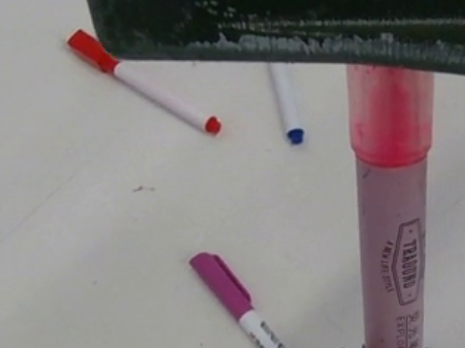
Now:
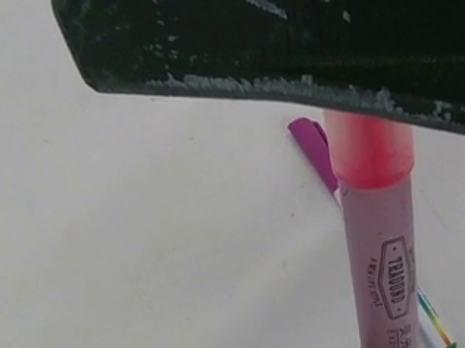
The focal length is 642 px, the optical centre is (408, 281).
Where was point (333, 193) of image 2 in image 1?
[238, 321]
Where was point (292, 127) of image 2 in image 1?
[193, 263]
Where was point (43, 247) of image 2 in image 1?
out of view
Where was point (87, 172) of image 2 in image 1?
out of view
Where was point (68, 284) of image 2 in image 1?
out of view
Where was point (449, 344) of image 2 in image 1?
out of view
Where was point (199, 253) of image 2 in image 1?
out of view
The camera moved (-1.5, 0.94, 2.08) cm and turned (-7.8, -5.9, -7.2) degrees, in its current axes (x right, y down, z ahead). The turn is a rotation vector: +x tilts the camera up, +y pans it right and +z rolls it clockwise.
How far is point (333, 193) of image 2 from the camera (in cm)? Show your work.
Same point in image 1: (238, 321)
Lens distortion: small
Corrected for the turn = (238, 321) rotated by (7.8, 5.9, 7.2) degrees = (309, 217)
Disparity in x = 309 - 333 = -24 px
Pixels from centre = 309 - 408 = -99 px
Depth = (focal length * move right - pixels from centre * move ahead) / disparity = (642 * (-1.5) - (-99) * 2.08) / (-24) = (-963 - (-205.92)) / (-24) = -757.08 / (-24) = 31.5 cm
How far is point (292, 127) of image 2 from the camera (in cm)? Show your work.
Same point in image 1: (193, 263)
Lens distortion: small
Corrected for the turn = (193, 263) rotated by (7.8, 5.9, 7.2) degrees = (271, 154)
Disparity in y = 154 - 127 = 27 px
Pixels from centre = 154 - 281 = -127 px
Depth = (focal length * move down - pixels from centre * move ahead) / disparity = (642 * 0.94 - (-127) * 2.08) / 27 = (603.48 - (-264.16)) / 27 = 867.64 / 27 = 32.1 cm
